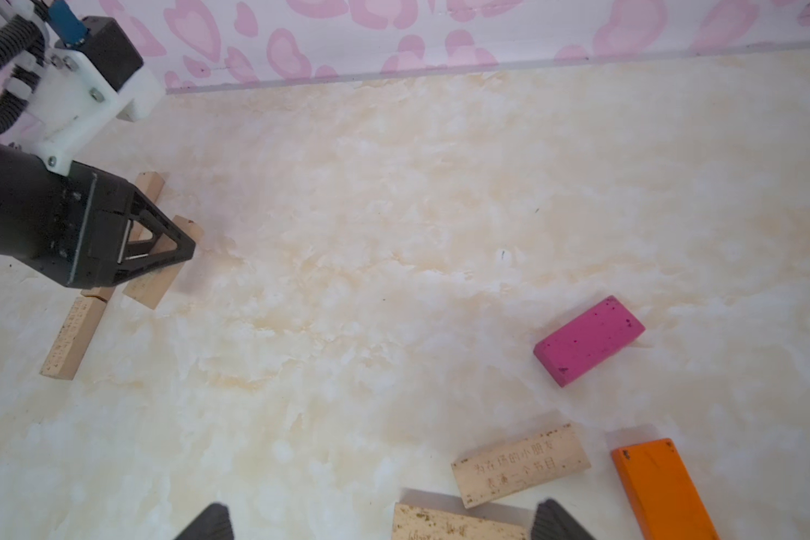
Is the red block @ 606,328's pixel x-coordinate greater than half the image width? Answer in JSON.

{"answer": "yes"}

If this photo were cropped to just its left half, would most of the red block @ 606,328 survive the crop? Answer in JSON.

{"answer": "no"}

